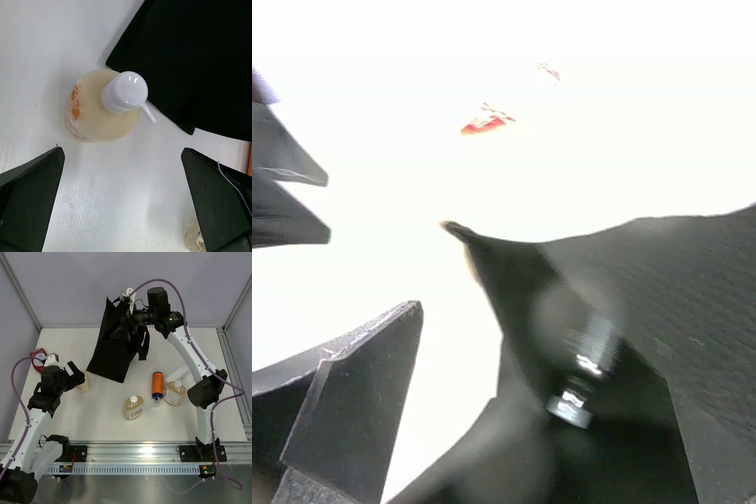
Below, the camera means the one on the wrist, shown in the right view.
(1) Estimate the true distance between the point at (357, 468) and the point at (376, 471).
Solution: ~1.2 centimetres.
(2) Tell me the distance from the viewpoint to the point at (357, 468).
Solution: ~10.2 centimetres.
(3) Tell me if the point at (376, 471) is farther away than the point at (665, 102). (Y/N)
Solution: N.
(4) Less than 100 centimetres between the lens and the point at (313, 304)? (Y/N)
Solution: Y.
